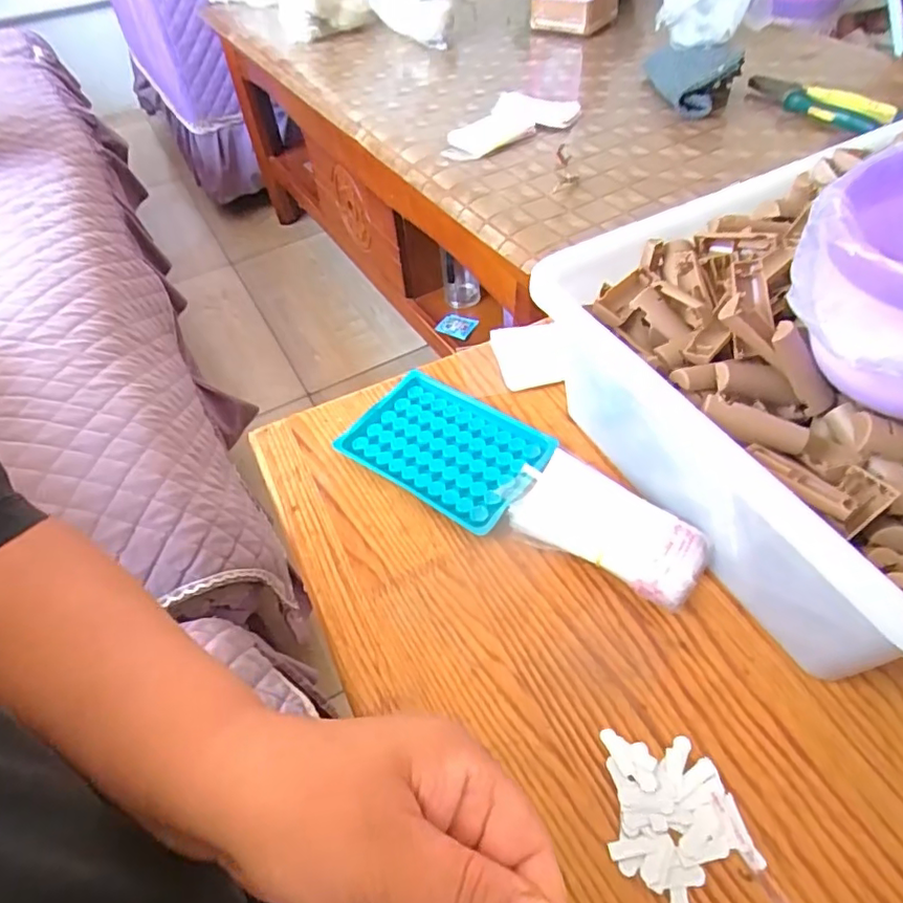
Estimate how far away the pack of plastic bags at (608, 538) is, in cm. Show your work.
Edges: (523, 472), (705, 567)
True size: about 12.4 cm
Size in pixels = sqrt((705 - 523)^2 + (567 - 472)^2) = 205 px
Focal length: about 590 px
Distance from the camera = focal length * true size / size in pixels = 590 * 12.4 / 205 = 35.7 cm
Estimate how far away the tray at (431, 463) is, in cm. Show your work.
Edges: (377, 402), (519, 488)
True size: about 11.8 cm
Size in pixels = sqrt((519 - 377)^2 + (488 - 402)^2) = 166 px
Distance from the camera = focal length * true size / size in pixels = 590 * 11.8 / 166 = 41.9 cm
